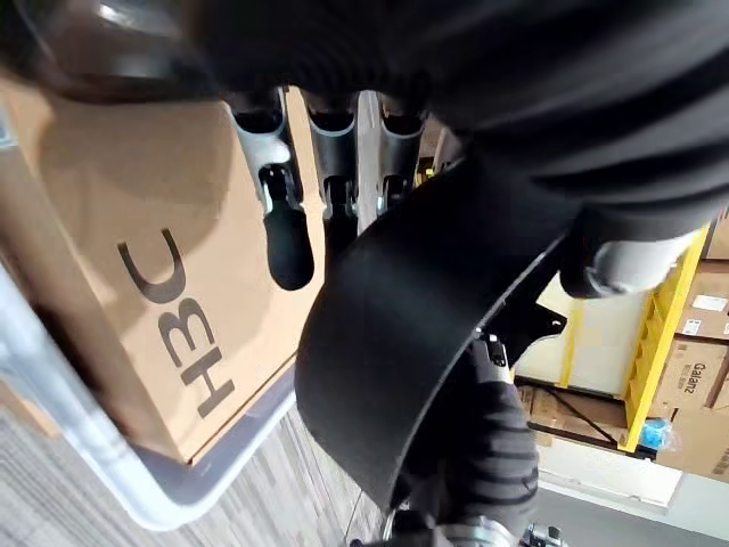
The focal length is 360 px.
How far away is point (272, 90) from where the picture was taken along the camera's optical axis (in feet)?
0.28

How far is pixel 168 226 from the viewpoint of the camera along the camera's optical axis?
0.27 m

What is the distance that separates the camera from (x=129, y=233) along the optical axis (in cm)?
24.2

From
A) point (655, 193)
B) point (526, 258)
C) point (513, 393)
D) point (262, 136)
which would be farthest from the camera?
point (513, 393)

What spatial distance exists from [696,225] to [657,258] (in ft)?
0.05

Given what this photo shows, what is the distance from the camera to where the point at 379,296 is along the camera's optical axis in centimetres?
9.5

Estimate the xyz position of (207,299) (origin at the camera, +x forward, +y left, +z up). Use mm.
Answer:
(303, 141, -5)

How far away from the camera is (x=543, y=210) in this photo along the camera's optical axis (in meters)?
0.08

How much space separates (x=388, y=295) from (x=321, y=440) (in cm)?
6.5

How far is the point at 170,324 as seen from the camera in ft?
0.91

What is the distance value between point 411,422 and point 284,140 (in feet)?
0.29

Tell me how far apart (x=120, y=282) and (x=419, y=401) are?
245mm

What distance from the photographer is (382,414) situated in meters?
0.10

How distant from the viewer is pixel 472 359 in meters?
0.20

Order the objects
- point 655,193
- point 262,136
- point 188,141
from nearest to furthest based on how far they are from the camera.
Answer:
point 655,193 < point 262,136 < point 188,141

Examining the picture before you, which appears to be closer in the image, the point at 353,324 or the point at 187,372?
the point at 353,324

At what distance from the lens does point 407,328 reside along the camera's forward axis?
91 mm

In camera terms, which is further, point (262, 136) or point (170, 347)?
point (170, 347)

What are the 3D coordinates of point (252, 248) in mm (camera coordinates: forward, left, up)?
(341, 116, 43)

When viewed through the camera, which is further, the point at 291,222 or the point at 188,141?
the point at 188,141

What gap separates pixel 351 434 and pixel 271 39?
0.10m

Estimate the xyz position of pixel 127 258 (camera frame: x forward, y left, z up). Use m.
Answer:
(0.244, 0.169, 0.025)

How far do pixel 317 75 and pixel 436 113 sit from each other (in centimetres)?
2.6
